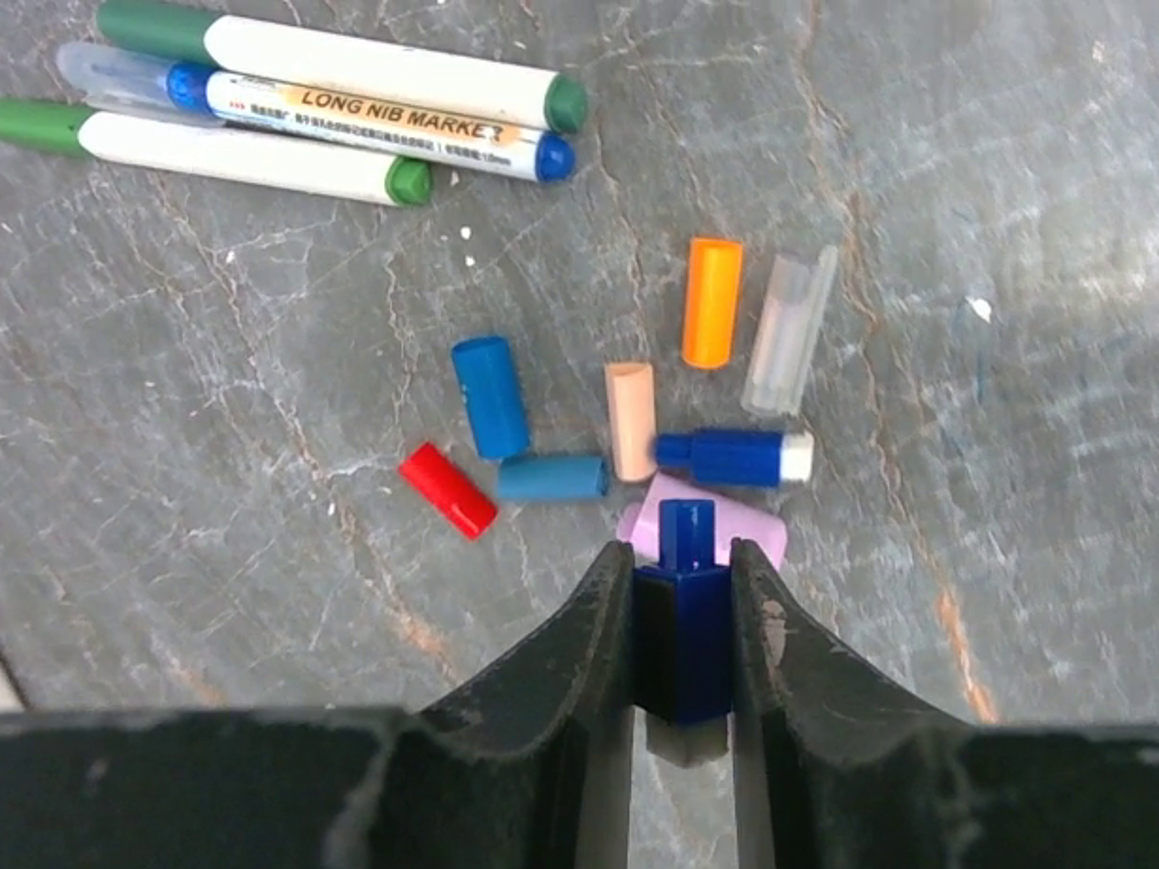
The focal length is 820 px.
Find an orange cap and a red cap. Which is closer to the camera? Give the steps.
Orange cap: pixel (713, 302), depth ≈ 20.0 cm
Red cap: pixel (449, 491), depth ≈ 23.5 cm
Compare the depths: 20.0 < 23.5
Answer: orange cap
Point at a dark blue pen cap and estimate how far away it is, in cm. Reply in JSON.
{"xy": [685, 643], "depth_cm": 11.9}
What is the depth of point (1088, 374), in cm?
19.9
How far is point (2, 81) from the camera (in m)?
0.22
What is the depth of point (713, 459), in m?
0.21
